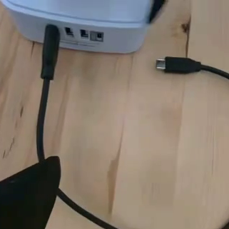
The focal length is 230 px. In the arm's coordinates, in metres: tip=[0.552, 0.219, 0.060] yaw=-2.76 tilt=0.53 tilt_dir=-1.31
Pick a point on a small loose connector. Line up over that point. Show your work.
Small loose connector: pixel (171, 65)
Going straight down, the gripper lands at: (133, 166)
Offset right in the image ~ 0.030 m
Offset up in the image ~ 0.076 m
Image right, in the arm's axes = (cos(yaw), sin(yaw)) = (cos(-2.76), sin(-2.76)) = (-0.928, -0.372)
Image up, in the arm's axes = (-sin(yaw), cos(yaw)) = (0.372, -0.928)
Move = offset right * image right + offset up * image up = 0.030 * (-0.928, -0.372) + 0.076 * (0.372, -0.928) = (0.000, -0.082) m
New position = tip + move = (0.552, 0.219) + (0.000, -0.082) = (0.552, 0.137) m
Distance to move = sqrt(0.000**2 + (-0.082)**2) = 0.082 m
Already lined up (within 0.02 m)? 0.082 >= 0.02, so no
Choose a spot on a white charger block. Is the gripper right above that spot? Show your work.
White charger block: pixel (81, 22)
Going straight down, the gripper lands at: (133, 166)
Offset right in the image ~ -0.036 m
Offset up in the image ~ 0.087 m
Image right, in the arm's axes = (cos(yaw), sin(yaw)) = (cos(-2.76), sin(-2.76)) = (-0.928, -0.372)
Image up, in the arm's axes = (-sin(yaw), cos(yaw)) = (0.372, -0.928)
Move = offset right * image right + offset up * image up = -0.036 * (-0.928, -0.372) + 0.087 * (0.372, -0.928) = (0.066, -0.067) m
New position = tip + move = (0.552, 0.219) + (0.066, -0.067) = (0.618, 0.152) m
Distance to move = sqrt(0.066**2 + (-0.067)**2) = 0.094 m
Lined up (within 0.02 m)? 0.094 >= 0.02, so no
